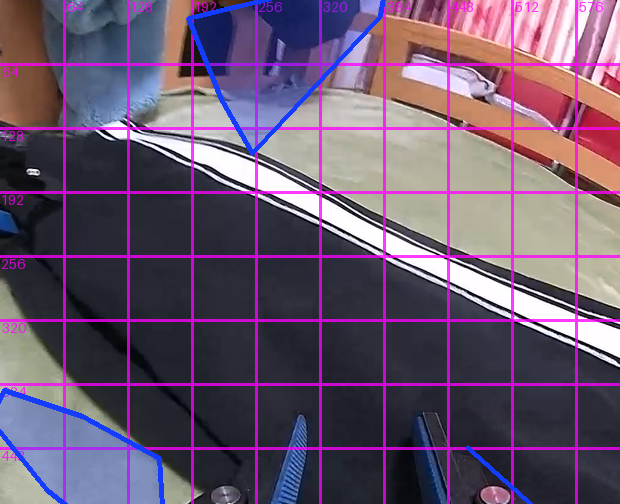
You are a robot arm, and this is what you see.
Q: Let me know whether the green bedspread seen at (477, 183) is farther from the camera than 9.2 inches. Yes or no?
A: yes
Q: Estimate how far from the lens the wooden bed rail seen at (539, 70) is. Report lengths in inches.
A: roughly 25.8 inches
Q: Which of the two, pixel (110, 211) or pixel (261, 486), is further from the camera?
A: pixel (110, 211)
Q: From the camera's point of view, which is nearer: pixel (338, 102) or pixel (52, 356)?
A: pixel (52, 356)
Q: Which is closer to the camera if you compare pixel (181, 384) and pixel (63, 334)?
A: pixel (181, 384)
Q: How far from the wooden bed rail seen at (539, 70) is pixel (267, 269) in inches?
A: roughly 31.1 inches
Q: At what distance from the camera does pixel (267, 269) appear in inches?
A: roughly 7.9 inches
